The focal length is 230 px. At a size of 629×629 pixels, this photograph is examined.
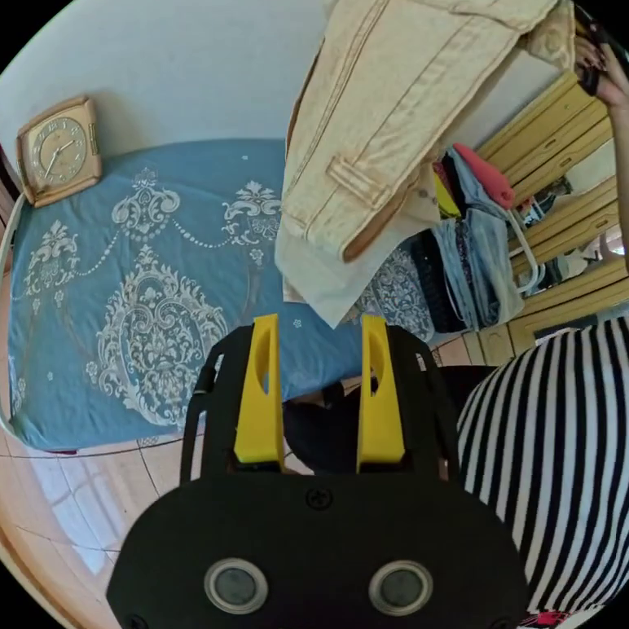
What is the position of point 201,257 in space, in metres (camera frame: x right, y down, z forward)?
(-0.299, -0.152, 0.557)

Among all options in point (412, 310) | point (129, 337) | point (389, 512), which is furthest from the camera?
point (412, 310)

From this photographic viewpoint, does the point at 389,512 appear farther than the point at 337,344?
No

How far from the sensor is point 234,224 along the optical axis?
0.61 meters

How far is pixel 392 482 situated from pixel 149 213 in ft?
2.55

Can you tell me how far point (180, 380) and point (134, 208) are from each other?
0.53m

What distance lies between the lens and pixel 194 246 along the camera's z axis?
0.56m

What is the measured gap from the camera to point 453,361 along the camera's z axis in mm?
1388

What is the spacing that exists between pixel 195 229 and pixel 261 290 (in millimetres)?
264

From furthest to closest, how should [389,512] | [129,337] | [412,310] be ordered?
1. [412,310]
2. [129,337]
3. [389,512]

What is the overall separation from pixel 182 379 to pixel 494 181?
1339mm

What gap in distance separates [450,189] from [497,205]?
23.7 centimetres

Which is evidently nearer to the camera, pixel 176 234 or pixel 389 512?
pixel 389 512

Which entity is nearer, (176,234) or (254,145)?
(176,234)

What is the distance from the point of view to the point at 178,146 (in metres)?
0.62

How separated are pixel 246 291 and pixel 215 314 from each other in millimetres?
100

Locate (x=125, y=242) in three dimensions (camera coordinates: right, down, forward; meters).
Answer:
(-0.522, -0.205, 0.489)

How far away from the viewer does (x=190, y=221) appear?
0.57 meters

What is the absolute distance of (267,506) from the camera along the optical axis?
43 millimetres

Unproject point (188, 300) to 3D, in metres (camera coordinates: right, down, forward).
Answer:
(-0.311, -0.038, 0.518)

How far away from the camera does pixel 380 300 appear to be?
69.2cm

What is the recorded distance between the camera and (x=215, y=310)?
1.753ft

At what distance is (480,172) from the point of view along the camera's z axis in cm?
74.1
